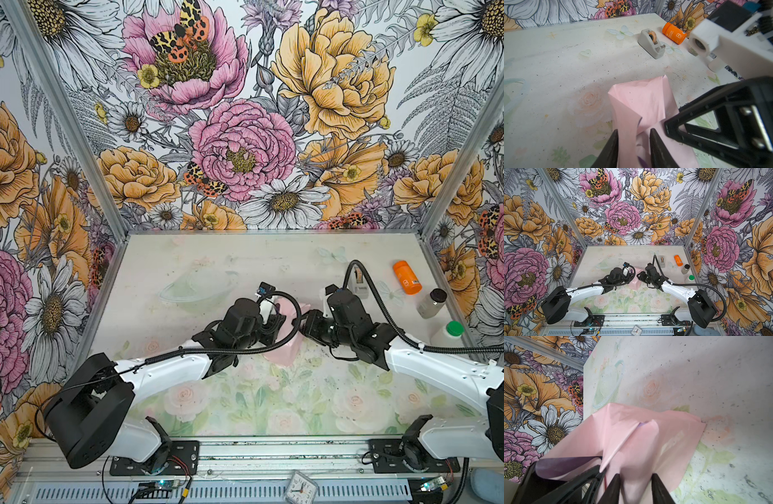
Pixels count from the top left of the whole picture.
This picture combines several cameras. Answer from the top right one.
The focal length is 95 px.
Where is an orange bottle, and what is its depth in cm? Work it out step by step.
Position in the image: (674, 34)
Endpoints: (664, 26), (683, 40)
Size in the image = sqrt((683 - 664)**2 + (40 - 26)**2) = 24 px
Actual size ~ 11.3 cm
Depth = focal length * actual size / size in the image = 95 * 11.3 / 24 = 44.7 cm
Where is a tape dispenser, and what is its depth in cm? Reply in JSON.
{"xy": [650, 43], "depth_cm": 36.4}
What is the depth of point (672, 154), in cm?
9.8
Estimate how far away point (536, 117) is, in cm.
19.7
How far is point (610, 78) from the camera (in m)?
0.28
